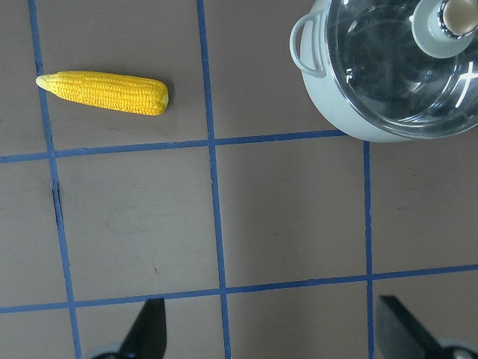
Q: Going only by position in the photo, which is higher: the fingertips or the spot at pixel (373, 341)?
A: The fingertips
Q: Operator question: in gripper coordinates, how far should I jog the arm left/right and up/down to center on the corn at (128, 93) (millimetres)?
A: Left: 165 millimetres, up: 142 millimetres
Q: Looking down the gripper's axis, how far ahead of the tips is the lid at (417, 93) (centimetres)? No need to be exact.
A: 34 centimetres
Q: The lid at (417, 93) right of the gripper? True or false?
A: True
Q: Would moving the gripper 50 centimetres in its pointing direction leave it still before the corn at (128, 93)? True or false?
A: False
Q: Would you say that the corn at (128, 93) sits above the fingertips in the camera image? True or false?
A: True
